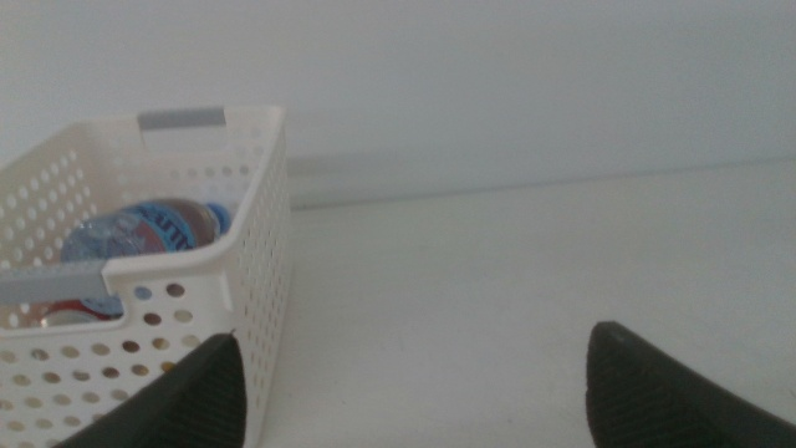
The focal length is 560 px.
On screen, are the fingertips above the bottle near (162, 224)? No.
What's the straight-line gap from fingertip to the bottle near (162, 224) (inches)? About 11.9in straight-line.
